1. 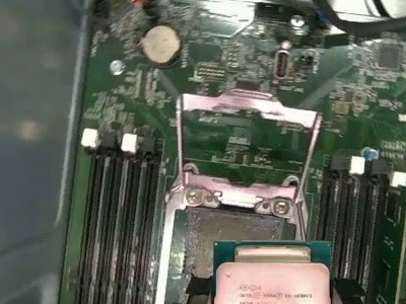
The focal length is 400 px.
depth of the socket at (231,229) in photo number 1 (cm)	21.6
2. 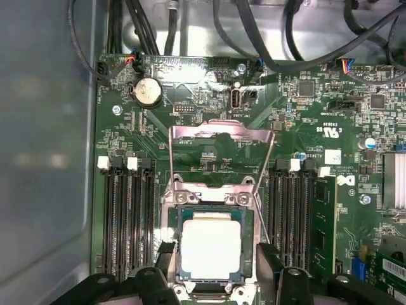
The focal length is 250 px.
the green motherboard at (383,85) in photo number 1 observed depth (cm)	20.8
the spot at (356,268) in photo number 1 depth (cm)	20.7
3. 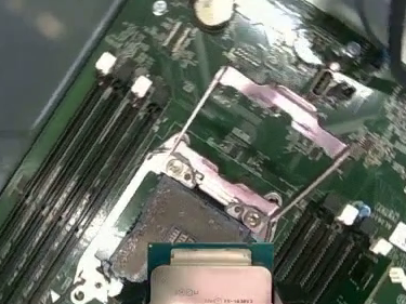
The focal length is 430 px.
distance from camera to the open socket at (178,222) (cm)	21.8
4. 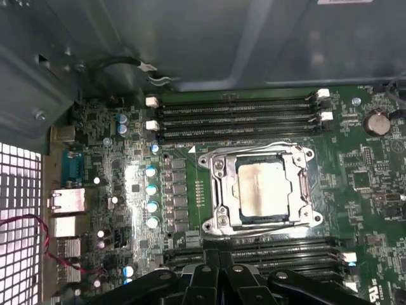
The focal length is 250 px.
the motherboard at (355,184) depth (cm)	22.5
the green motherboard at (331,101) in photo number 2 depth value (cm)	19.8
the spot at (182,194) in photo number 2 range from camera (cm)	18.8
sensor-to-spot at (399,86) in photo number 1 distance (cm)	20.7
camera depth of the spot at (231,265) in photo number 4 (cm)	11.7
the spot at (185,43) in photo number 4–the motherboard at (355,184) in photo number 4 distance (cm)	19.0
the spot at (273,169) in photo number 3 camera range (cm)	22.2
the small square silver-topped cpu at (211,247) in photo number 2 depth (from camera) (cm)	18.6
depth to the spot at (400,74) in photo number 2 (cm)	19.3
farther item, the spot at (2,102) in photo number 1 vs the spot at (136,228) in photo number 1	spot at (136,228) in photo number 1
